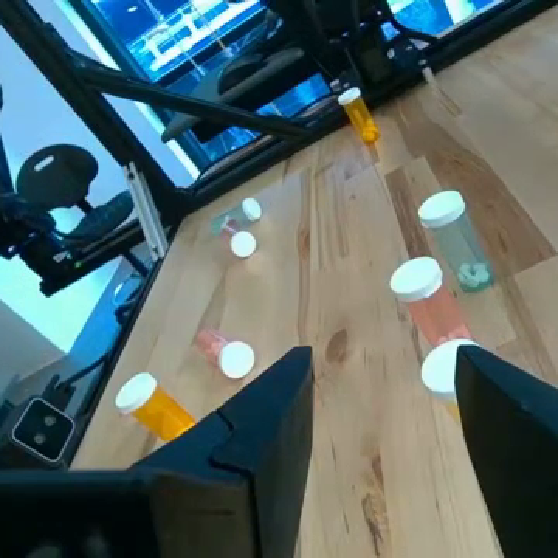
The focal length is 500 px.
The gap between the jaw tips and the pale green bottle located at (x=454, y=245) is about 197 mm.
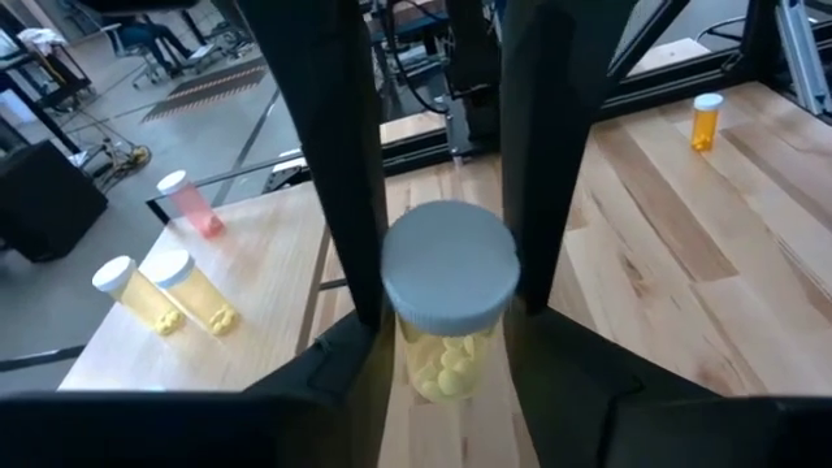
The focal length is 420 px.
The gap between the jaw tips and the yellow bottle located at (x=447, y=306) is about 33 mm.
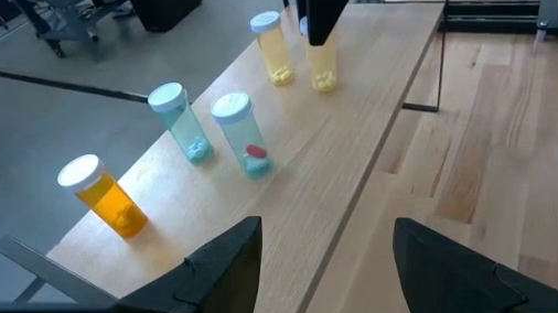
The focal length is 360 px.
The gap between the jaw tips and the yellow bottle located at (x=322, y=64) is about 221 mm.
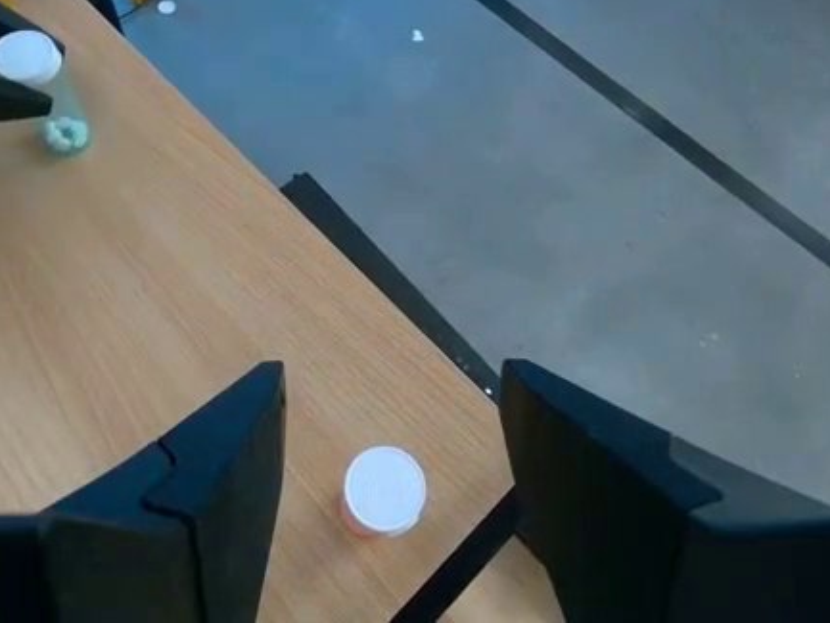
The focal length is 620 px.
The gap between the jaw tips and the green bottle located at (x=64, y=129) is about 256 mm.
